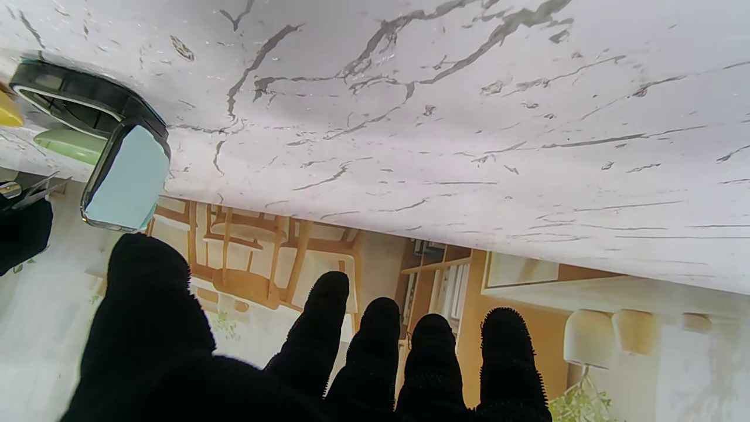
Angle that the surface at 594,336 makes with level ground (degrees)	87 deg
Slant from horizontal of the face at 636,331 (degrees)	87 deg
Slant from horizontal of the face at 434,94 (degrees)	0 deg
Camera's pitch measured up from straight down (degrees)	77 deg
